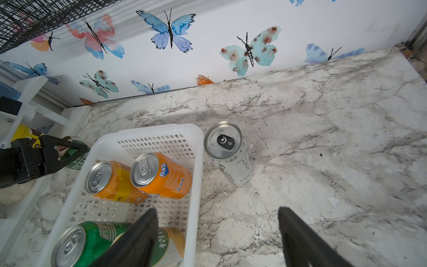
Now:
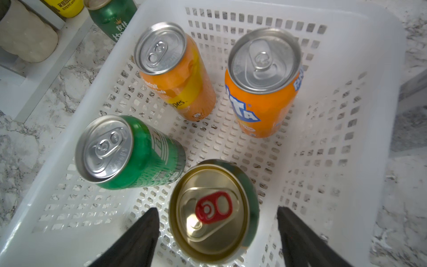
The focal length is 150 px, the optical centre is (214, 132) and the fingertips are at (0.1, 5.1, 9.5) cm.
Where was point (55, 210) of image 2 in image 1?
out of view
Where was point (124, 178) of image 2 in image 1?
[81, 262]
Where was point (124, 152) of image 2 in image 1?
[80, 246]
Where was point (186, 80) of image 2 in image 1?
[116, 187]
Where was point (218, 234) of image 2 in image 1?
out of view
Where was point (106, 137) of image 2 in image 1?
[70, 241]
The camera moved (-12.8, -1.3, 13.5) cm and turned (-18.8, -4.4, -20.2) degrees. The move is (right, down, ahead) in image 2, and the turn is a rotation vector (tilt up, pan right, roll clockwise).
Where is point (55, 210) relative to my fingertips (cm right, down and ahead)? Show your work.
In image 1: out of view, so can't triangulate
Depth ≈ 15.7 cm
Right of the camera ≈ -16.8 cm
Down from the camera ≈ 7.6 cm
Offset = (right, down, depth) - fingertips = (-16.8, 7.6, 15.7) - (0.1, 5.1, 9.5) = (-16.9, 2.5, 6.2) cm
If I closed now, would that point be between the fingertips? no
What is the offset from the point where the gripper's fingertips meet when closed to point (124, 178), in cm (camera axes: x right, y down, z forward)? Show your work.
In image 1: (81, 262)
Lens distortion: small
Without the rotation = (81, 262) rotated by (18.8, 4.4, 20.2) degrees = (96, 151)
Parallax in x = 96 - 124 = -28 px
Pixels from centre = 96 - 214 = -118 px
Depth = (focal length · move right - pixels from centre · move ahead) / parallax = (150 · (-12.8) - (-118) · 13.5) / (-28) = (-1920 - (-1593)) / (-28) = -327 / (-28) = 11.7 cm
Right of the camera ≈ -7.0 cm
Down from the camera ≈ 3.4 cm
Offset = (right, down, depth) - fingertips = (-7.0, 3.4, 11.7) - (0.1, 5.1, 9.5) = (-7.1, -1.7, 2.2) cm
If I closed now, would that point be between the fingertips? no
